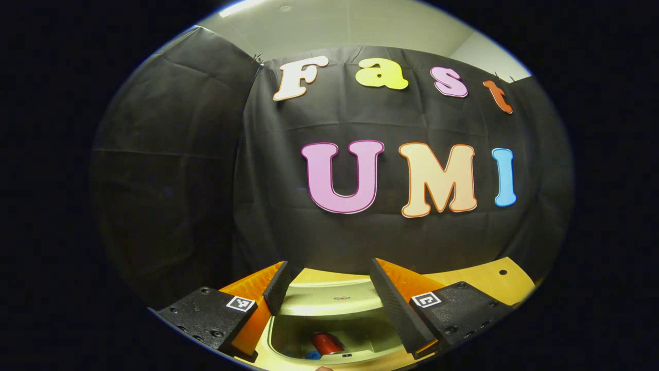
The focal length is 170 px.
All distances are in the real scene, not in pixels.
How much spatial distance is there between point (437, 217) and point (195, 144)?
895mm

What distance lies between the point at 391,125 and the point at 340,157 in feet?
0.736

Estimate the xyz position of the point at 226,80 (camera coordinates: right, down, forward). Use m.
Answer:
(-0.456, -0.538, 0.468)

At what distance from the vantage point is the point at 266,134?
638mm

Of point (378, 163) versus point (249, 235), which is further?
point (249, 235)

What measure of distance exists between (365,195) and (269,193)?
397mm

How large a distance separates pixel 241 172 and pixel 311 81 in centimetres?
55.3

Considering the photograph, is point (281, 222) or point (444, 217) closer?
point (444, 217)

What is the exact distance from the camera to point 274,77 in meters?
0.606

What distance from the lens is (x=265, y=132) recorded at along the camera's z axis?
637 millimetres

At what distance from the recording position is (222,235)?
1.931 feet

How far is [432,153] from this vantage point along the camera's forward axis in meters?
0.461

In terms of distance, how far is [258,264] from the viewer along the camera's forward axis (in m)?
0.737

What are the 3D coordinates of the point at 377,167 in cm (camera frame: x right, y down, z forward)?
(15.8, -7.6, 52.0)

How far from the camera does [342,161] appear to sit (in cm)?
55.5

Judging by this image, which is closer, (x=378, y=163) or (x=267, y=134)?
(x=378, y=163)

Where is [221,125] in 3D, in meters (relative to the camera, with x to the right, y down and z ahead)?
(-0.452, -0.295, 0.534)

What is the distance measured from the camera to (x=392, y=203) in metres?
0.523

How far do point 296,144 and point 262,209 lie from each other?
364 mm

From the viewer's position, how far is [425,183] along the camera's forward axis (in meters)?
0.478

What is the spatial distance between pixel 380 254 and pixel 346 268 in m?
0.167
